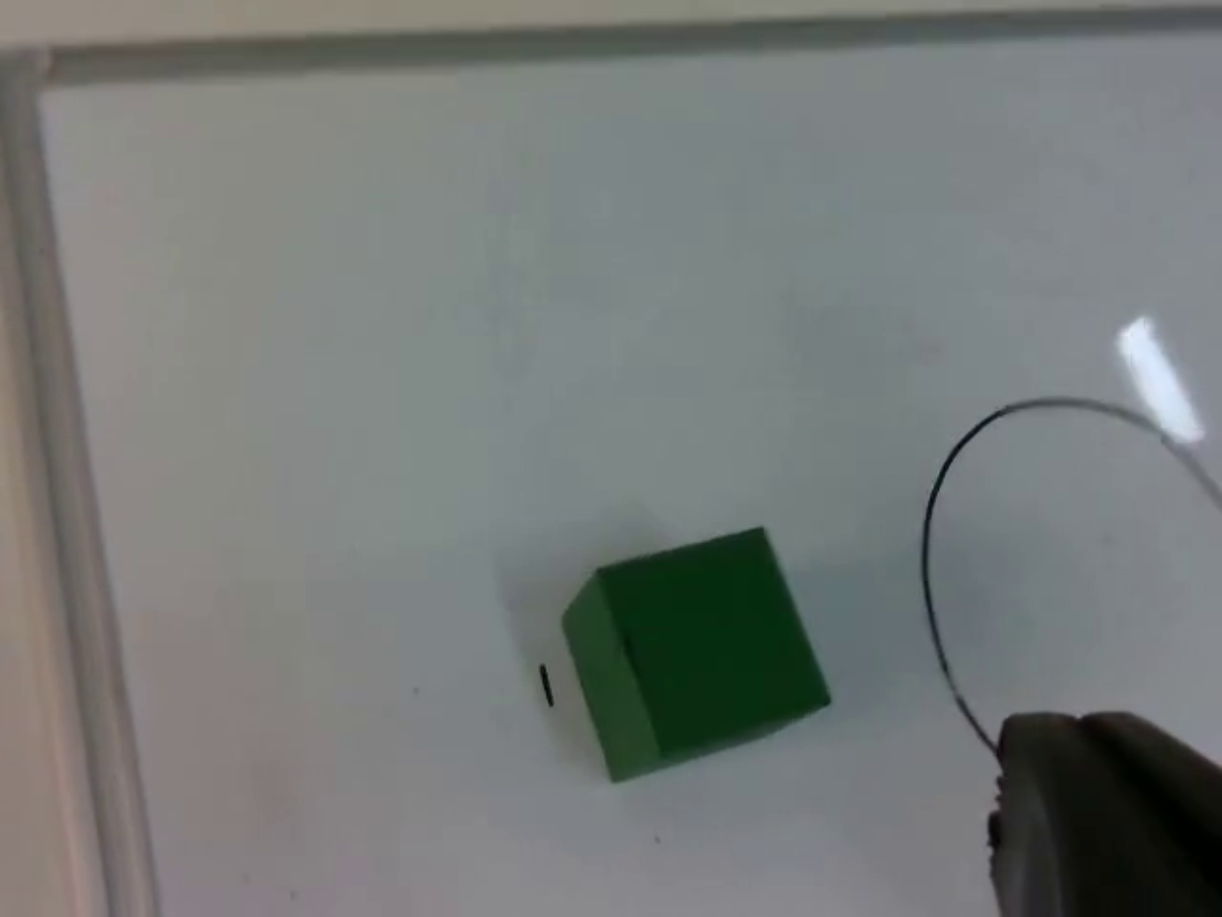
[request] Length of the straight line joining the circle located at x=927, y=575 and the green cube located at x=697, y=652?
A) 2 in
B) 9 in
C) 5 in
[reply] C
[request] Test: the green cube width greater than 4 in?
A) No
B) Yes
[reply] A
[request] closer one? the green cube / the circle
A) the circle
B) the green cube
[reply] B
